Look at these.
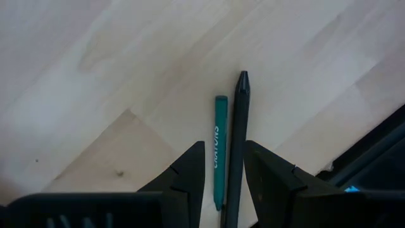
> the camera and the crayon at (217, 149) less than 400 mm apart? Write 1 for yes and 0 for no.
1
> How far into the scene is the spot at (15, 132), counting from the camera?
123 mm
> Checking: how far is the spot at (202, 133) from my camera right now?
141 mm
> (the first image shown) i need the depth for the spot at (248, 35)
125 mm
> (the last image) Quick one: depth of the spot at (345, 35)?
134 mm
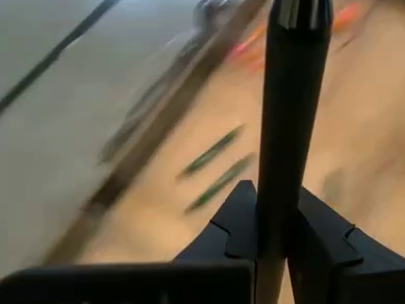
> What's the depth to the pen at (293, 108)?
66 mm
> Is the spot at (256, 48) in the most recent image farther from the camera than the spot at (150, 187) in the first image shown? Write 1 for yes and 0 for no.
1
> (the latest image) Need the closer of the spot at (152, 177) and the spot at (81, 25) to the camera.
the spot at (152, 177)
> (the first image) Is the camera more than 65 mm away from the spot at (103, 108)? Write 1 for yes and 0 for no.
1
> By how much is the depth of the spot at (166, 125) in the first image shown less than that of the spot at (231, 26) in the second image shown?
356 mm
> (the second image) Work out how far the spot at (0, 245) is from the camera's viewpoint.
1297 mm
